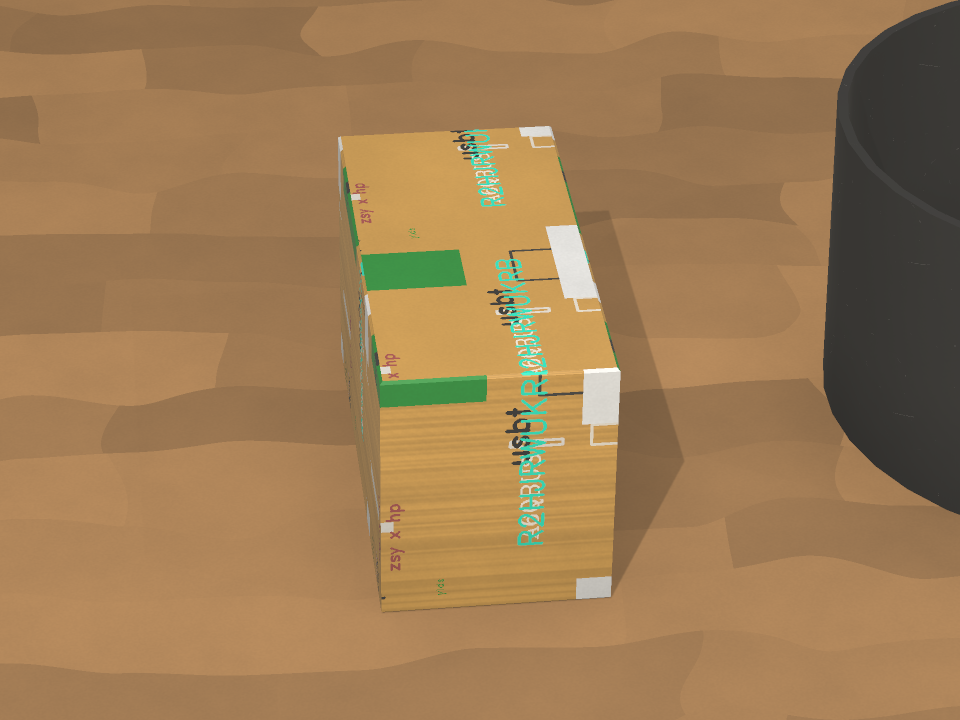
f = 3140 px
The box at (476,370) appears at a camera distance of 32.8 inches.
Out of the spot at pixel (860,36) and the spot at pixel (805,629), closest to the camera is the spot at pixel (805,629).
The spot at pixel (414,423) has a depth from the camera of 32.9 inches.
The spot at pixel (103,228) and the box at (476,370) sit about 9.7 inches from each other.
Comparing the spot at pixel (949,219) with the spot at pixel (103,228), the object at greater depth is the spot at pixel (103,228).
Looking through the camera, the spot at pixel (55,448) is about 36.8 inches away.
